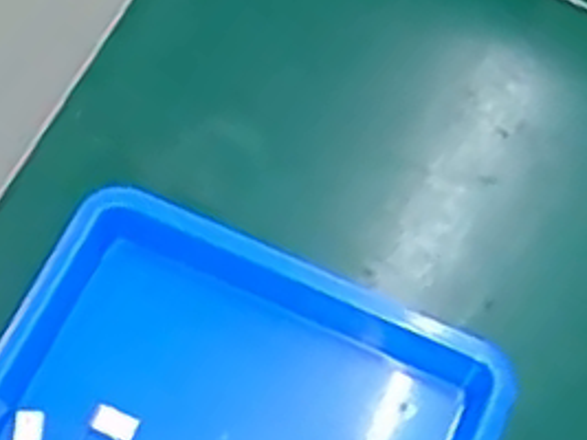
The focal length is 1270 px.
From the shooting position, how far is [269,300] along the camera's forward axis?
23.64 inches

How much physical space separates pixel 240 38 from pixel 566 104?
17.9 centimetres

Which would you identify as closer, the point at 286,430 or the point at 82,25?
the point at 286,430

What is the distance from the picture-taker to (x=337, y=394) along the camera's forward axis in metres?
0.586

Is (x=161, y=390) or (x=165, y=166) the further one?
(x=165, y=166)

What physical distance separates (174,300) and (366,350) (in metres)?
0.093

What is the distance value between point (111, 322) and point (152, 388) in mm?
37

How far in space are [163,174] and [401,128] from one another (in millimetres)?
127

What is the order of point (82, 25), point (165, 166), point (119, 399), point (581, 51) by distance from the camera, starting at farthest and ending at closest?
point (82, 25) → point (581, 51) → point (165, 166) → point (119, 399)

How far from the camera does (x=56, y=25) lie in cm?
170.5

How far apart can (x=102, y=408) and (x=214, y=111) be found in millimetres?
181

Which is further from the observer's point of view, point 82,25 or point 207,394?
point 82,25

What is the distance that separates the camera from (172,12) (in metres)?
0.694

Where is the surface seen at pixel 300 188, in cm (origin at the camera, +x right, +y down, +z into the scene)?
(0.3, -1.6, 64.8)

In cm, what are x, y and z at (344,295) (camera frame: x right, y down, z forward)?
(2.4, 3.5, 59.1)

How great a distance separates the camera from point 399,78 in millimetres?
690

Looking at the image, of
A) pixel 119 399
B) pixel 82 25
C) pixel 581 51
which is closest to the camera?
pixel 119 399

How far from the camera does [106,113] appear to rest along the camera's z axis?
65.8 cm

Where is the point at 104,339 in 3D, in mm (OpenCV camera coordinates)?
(-87, 55, 578)

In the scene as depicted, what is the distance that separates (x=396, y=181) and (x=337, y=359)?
0.110m

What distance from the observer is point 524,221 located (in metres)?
0.651

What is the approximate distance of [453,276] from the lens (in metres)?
0.635

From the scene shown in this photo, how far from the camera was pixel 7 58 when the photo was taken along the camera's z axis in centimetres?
171.1
